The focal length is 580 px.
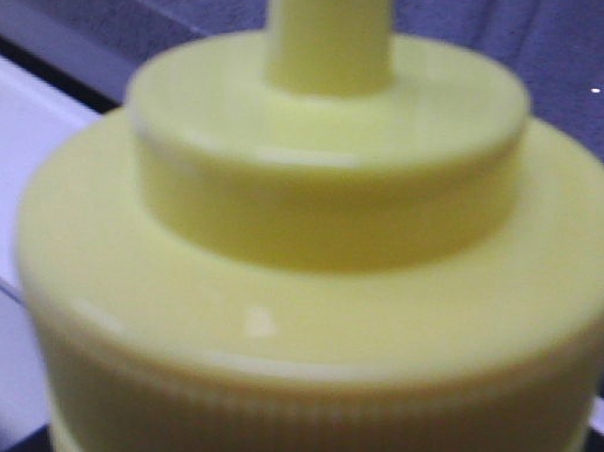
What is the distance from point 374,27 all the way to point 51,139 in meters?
0.367

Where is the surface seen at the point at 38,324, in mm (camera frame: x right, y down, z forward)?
(-28, 10, 61)

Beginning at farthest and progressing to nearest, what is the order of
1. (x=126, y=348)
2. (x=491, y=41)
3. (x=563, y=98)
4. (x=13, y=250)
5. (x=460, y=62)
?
(x=491, y=41) → (x=563, y=98) → (x=13, y=250) → (x=460, y=62) → (x=126, y=348)

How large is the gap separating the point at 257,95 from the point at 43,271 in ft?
0.097

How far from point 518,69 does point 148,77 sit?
36.6 cm

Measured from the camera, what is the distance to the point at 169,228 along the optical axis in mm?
62

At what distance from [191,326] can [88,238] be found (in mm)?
17

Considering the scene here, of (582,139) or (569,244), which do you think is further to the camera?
(582,139)

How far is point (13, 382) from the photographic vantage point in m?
0.214

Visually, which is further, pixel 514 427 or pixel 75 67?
pixel 75 67

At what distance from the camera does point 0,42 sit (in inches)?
17.87

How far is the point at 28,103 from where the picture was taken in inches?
16.10

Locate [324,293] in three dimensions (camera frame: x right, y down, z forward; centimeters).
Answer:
(0.2, 0.7, 5.6)

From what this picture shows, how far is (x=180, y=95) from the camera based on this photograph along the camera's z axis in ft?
0.220

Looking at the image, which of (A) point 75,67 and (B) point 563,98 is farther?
(A) point 75,67

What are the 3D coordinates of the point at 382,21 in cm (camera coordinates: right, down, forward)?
(0.9, -2.3, 6.5)

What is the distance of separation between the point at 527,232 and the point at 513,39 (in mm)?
407

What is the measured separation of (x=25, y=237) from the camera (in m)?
0.066

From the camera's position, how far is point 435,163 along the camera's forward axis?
60 mm

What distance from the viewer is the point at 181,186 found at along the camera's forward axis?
0.061m

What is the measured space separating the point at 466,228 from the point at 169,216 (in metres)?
0.032

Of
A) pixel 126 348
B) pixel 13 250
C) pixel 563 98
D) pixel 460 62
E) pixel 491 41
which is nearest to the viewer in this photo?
pixel 126 348

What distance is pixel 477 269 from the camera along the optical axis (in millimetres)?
61
